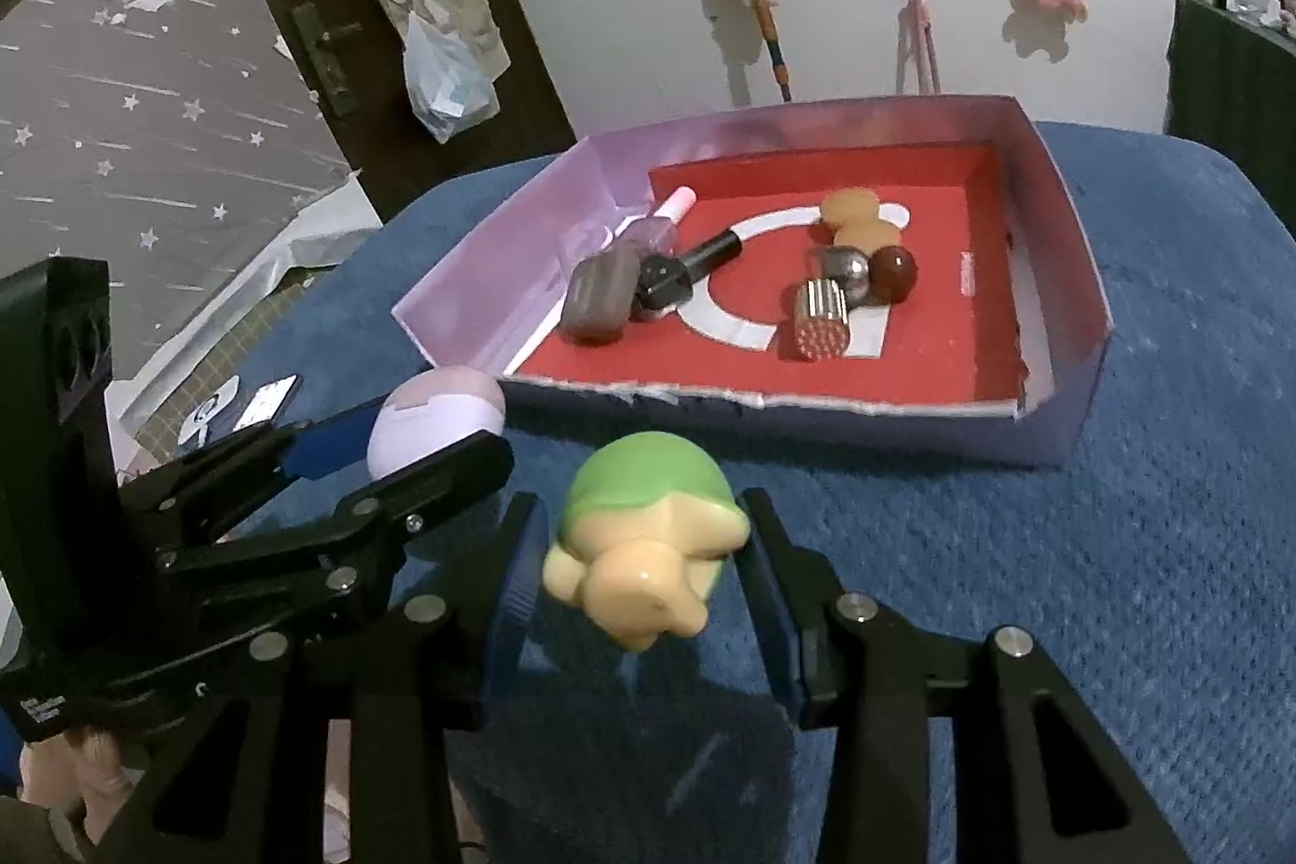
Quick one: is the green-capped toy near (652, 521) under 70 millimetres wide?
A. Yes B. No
A
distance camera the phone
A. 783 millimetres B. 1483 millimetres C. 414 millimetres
C
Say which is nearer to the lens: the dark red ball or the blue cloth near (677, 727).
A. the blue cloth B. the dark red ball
A
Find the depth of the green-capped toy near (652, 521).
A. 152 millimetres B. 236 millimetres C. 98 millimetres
C
